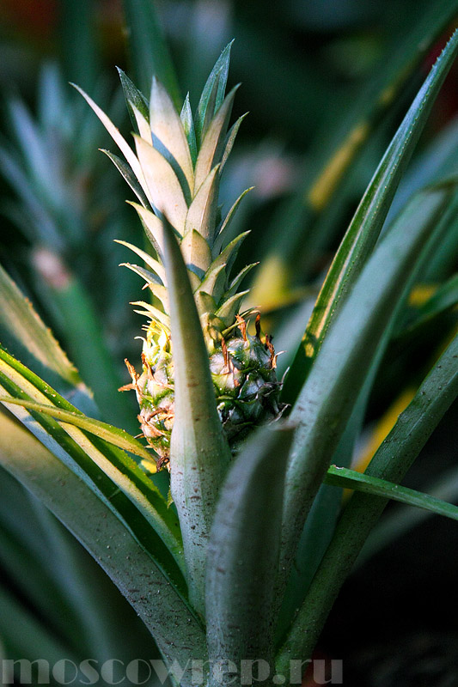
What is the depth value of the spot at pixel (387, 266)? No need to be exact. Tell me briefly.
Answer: About 30 centimetres from the camera.
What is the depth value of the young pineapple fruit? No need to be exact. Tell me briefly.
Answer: About 41 centimetres from the camera.
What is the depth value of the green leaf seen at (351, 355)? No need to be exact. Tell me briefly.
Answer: About 32 centimetres from the camera.
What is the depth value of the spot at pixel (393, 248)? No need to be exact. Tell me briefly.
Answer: About 30 centimetres from the camera.
